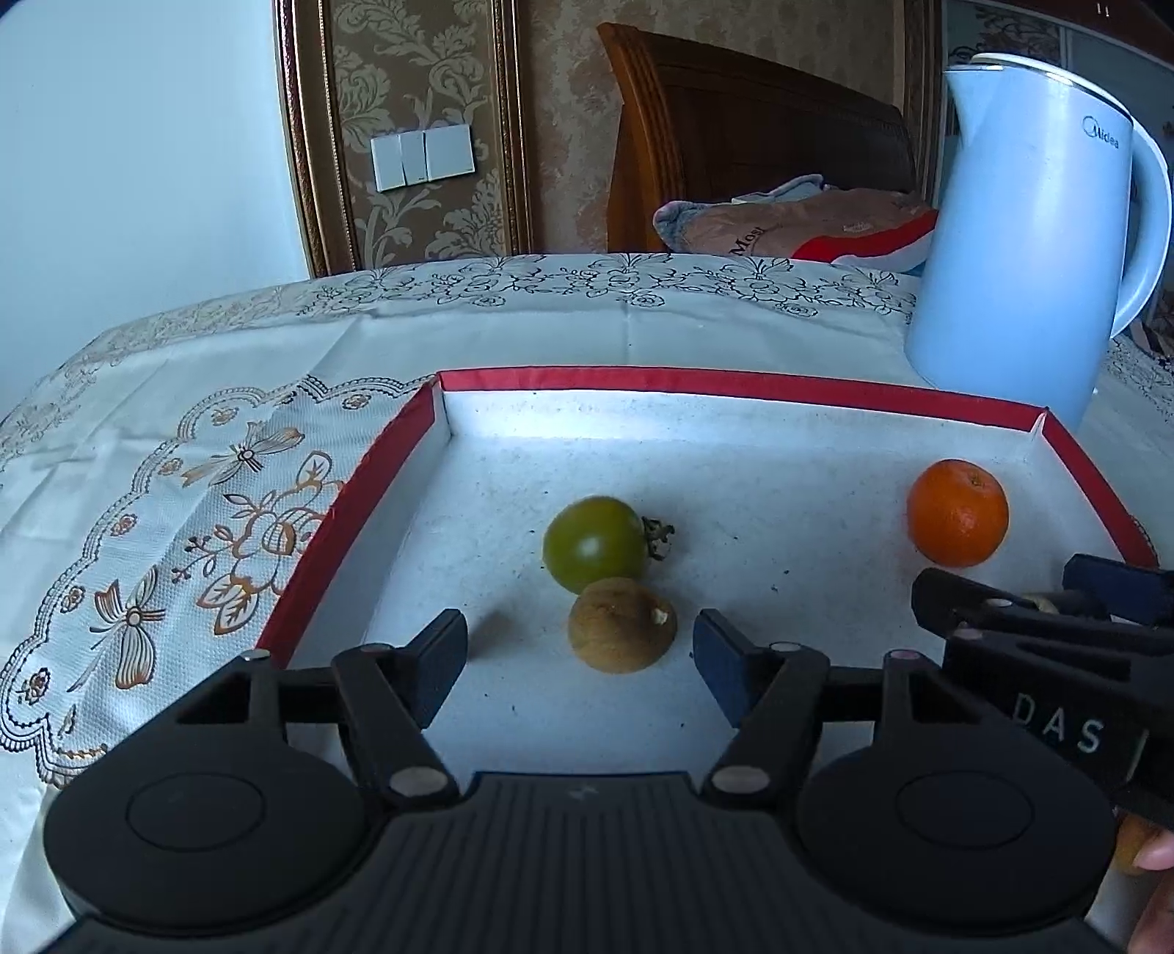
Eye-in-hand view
Input: To push the brown kiwi at (621, 627) away from the orange at (955, 508), should I put my hand on the right or left side of the brown kiwi at (621, 627), as seen from the camera?
Output: right
Input: If the robot finishes with the green tomato at (593, 541) and moves on to the orange at (955, 508), is its sideways motion in the image to the right or left?
Output: right
